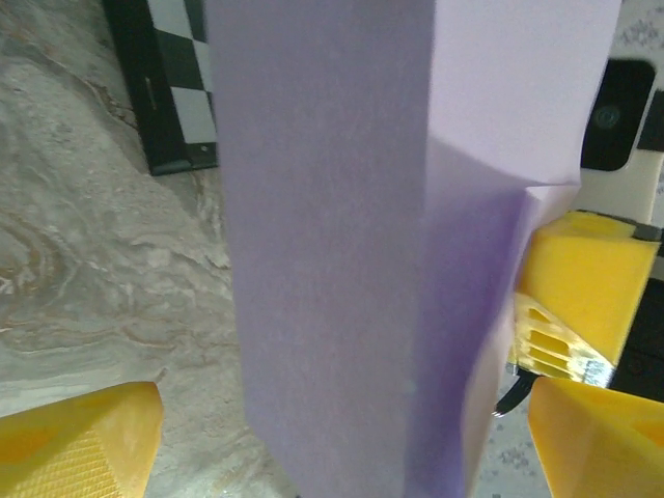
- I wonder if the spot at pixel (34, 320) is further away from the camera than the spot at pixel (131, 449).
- yes
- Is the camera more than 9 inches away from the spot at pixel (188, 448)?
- yes
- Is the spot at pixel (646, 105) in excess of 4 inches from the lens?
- yes
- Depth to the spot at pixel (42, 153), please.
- 9.5 inches
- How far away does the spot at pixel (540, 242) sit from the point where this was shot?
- 3.7 inches
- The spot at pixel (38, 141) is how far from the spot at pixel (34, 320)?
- 4.2 inches
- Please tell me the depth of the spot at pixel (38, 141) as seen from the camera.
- 9.5 inches
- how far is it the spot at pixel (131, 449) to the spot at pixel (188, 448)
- 11.0 inches
